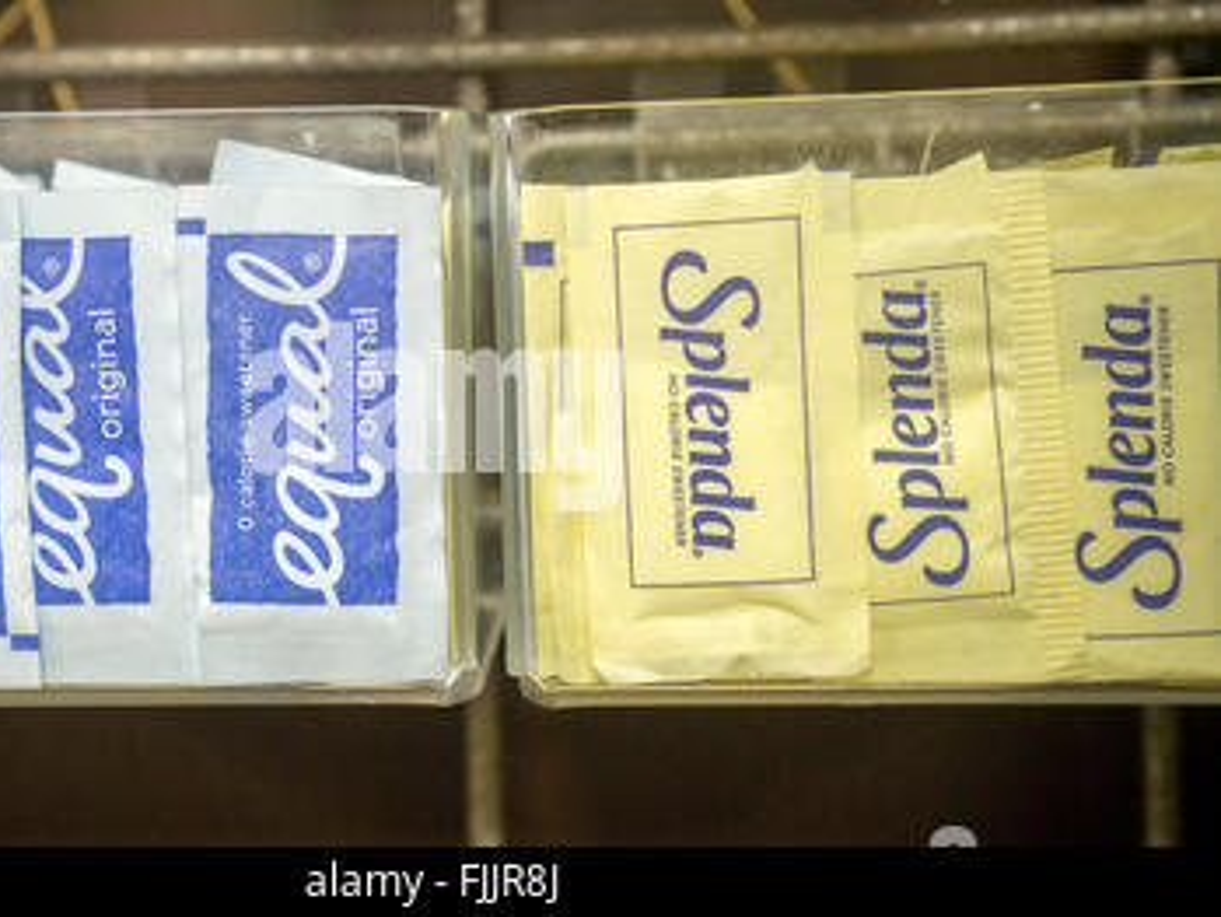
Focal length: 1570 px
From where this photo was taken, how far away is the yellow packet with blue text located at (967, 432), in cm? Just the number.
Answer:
19.2
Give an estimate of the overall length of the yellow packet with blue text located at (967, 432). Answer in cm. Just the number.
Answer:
6.2
